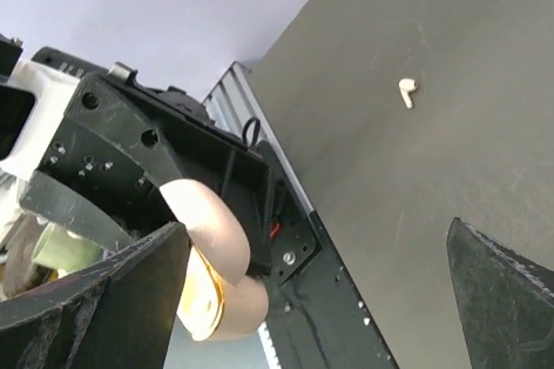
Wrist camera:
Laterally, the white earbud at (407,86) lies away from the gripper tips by 8.4cm to the right.
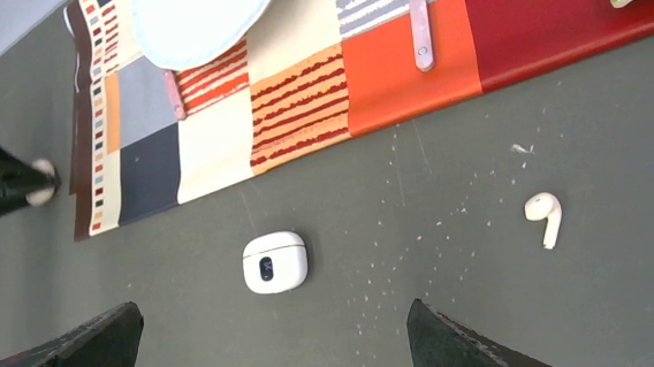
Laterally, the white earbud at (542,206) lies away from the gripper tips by 15.0cm to the right.
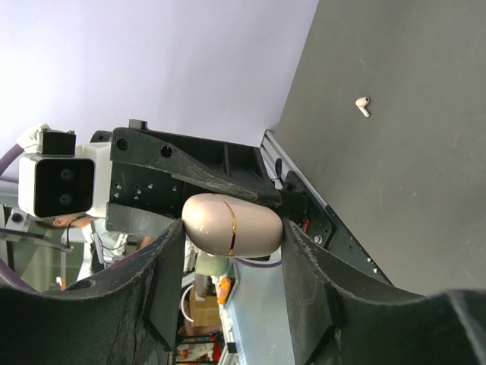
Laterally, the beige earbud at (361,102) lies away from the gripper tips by 17.7cm to the right.
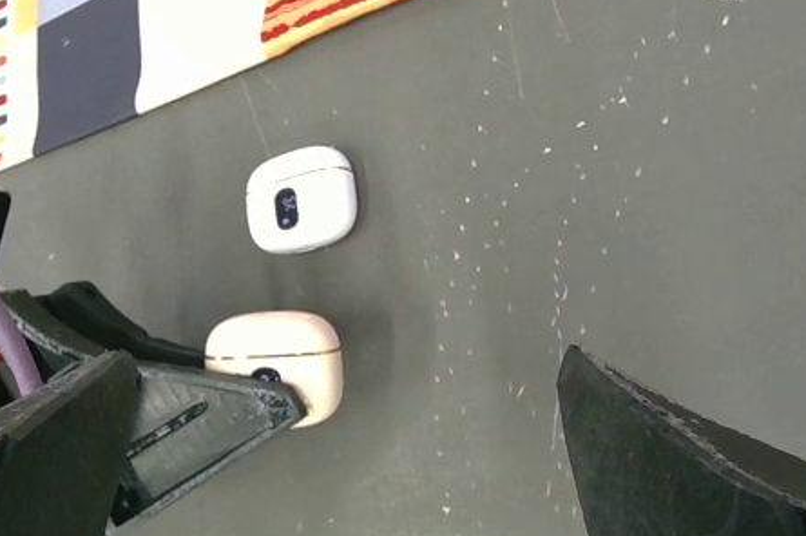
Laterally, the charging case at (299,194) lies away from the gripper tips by 2.4cm to the left.
